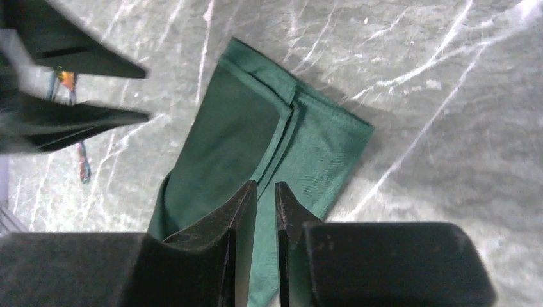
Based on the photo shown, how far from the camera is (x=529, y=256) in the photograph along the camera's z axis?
0.152 meters

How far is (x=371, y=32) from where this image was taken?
187mm

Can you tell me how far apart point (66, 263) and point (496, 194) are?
197mm

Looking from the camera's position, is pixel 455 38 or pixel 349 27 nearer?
pixel 455 38

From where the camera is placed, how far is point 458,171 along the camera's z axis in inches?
6.57

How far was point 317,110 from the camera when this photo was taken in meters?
0.204

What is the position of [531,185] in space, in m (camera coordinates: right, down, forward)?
(0.139, 0.018, 0.150)

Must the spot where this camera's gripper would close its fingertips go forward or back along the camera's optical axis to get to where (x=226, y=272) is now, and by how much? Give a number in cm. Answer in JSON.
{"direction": "back", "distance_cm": 8.3}

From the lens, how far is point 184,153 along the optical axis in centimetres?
26.6

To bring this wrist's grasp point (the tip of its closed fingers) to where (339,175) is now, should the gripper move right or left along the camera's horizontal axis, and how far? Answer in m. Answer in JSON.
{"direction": "right", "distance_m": 0.051}

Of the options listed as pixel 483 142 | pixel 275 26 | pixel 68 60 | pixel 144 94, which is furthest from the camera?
pixel 144 94

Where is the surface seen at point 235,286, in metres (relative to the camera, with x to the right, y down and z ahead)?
(-0.012, 0.038, 0.078)

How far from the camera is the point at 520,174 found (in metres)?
0.152

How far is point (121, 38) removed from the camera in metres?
0.334

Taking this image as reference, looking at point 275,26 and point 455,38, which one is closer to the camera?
point 455,38

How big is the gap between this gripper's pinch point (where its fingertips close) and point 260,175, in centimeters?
8.2

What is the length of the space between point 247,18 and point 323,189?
0.157m

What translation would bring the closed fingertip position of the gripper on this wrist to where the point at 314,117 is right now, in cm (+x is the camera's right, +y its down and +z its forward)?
(3.4, -4.5, 5.7)

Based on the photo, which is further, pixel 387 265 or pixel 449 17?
pixel 449 17

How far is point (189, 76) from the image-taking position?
278 mm

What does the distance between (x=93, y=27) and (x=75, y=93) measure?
3.93 inches

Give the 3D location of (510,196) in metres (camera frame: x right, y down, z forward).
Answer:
(0.132, 0.025, 0.155)

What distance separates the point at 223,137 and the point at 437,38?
0.566 feet

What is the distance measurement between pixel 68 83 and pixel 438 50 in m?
0.466

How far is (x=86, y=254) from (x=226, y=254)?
0.038 m

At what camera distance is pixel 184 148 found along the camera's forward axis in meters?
0.265

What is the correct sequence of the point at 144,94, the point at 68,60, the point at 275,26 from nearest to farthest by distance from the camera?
the point at 68,60 < the point at 275,26 < the point at 144,94
